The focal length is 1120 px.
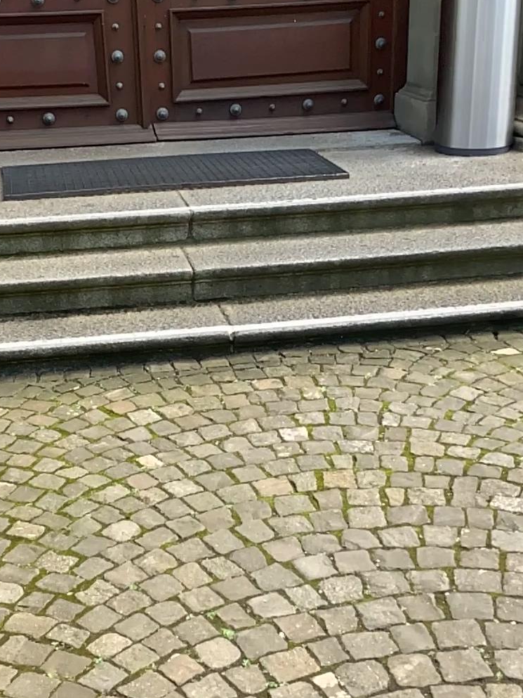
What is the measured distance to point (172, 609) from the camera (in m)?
2.51

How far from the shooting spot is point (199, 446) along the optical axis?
331 cm

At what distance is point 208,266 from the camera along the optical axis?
433cm

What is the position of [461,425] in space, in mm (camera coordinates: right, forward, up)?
(602, 3416, -229)

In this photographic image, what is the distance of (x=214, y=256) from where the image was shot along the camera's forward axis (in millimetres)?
4381

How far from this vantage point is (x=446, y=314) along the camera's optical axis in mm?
4119

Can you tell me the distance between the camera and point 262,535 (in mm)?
2820

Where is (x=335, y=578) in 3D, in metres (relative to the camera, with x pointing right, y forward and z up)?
(0.17, 2.64, -0.53)

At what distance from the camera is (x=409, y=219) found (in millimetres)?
4680

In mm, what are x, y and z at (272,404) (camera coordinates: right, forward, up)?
(34, 3596, -176)

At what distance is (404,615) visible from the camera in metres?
2.49

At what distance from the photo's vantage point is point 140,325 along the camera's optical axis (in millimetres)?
4050
